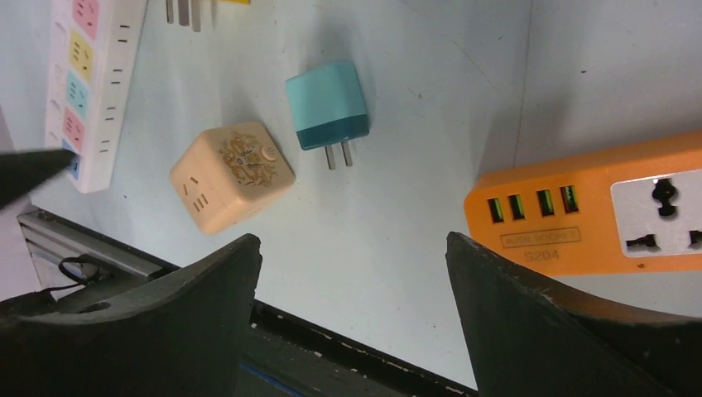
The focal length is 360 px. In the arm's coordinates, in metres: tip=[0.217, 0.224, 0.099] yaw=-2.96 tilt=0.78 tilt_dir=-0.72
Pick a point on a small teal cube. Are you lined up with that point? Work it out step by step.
Small teal cube: at (325, 95)
Going straight down, the gripper lands at: (426, 192)
Error right in the picture ≈ -0.052 m
Error up in the picture ≈ 0.057 m
Picture right, in the arm's axes = (cos(yaw), sin(yaw)) = (cos(-2.96), sin(-2.96)) = (-0.984, -0.181)
Picture up, in the arm's axes = (-sin(yaw), cos(yaw)) = (0.181, -0.984)
Move = error right × picture right + error up × picture up = -0.052 × (-0.984, -0.181) + 0.057 × (0.181, -0.984) = (0.061, -0.047) m
New position = tip + move = (0.217, 0.224) + (0.061, -0.047) = (0.278, 0.177) m
Length of the move = √(0.061² + (-0.047)²) = 0.077 m
Lined up (within 0.02 m)? 0.077 ≥ 0.02, so no
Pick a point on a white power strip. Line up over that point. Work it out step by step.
White power strip: at (96, 25)
Going straight down, the gripper lands at: (426, 192)
Error right in the picture ≈ -0.270 m
Error up in the picture ≈ 0.112 m
Picture right, in the arm's axes = (cos(yaw), sin(yaw)) = (cos(-2.96), sin(-2.96)) = (-0.984, -0.181)
Picture up, in the arm's axes = (-sin(yaw), cos(yaw)) = (0.181, -0.984)
Move = error right × picture right + error up × picture up = -0.270 × (-0.984, -0.181) + 0.112 × (0.181, -0.984) = (0.286, -0.061) m
New position = tip + move = (0.217, 0.224) + (0.286, -0.061) = (0.503, 0.163) m
Length of the move = √(0.286² + (-0.061)²) = 0.292 m
Lined up to begin with (within 0.02 m)? 0.292 ≥ 0.02, so no
